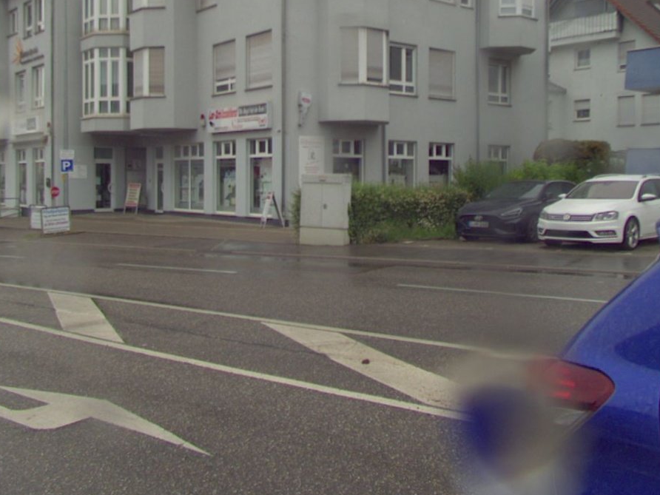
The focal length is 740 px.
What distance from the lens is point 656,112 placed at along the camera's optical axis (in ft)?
123

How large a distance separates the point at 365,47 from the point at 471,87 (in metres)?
6.74

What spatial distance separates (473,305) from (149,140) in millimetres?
21887

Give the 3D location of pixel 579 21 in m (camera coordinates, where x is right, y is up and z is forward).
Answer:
(13.18, 11.65, 39.15)

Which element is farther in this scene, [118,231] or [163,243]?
[118,231]

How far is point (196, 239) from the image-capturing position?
1935 centimetres

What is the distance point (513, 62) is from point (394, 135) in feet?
23.7

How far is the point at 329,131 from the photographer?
2275 centimetres

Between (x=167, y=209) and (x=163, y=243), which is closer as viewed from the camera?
(x=163, y=243)

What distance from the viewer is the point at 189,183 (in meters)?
26.5

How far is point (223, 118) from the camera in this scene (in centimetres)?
2405

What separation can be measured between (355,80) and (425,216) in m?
5.57

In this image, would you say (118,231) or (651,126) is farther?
(651,126)

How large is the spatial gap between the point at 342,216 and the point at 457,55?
12.8 metres

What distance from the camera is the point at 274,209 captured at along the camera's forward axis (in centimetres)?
2220

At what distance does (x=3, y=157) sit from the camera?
32.9 metres

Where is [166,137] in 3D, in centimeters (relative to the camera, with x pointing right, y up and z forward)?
(-612, 399, 2705)

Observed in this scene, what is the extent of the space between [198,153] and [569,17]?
84.7 feet

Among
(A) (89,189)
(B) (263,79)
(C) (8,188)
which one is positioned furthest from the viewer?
(C) (8,188)

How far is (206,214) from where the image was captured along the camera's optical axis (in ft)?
83.3

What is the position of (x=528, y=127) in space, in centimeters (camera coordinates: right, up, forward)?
(788, 467, 2971)

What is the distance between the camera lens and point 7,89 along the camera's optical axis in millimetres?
31399

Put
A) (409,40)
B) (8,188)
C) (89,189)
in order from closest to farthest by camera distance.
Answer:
(409,40), (89,189), (8,188)
